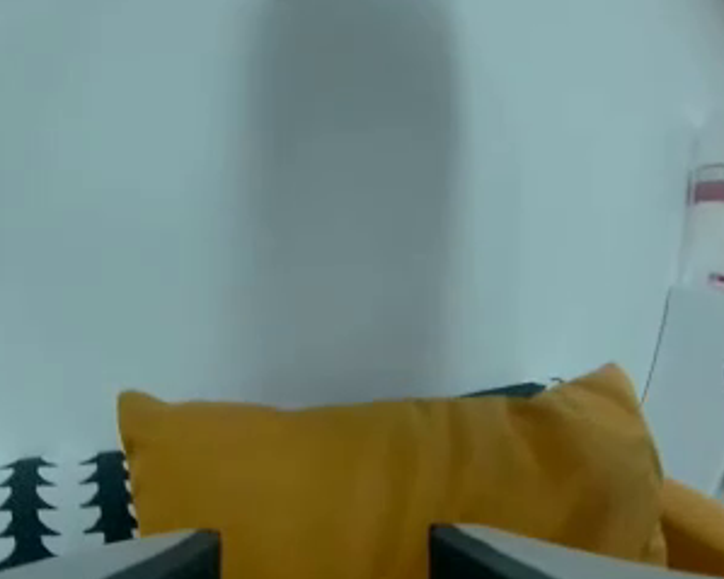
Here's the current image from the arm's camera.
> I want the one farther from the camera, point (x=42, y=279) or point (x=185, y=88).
point (x=185, y=88)
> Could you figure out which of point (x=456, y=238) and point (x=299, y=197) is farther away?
point (x=456, y=238)
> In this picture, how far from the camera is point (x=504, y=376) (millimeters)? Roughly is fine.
457
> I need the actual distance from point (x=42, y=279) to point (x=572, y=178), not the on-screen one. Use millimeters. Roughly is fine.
607
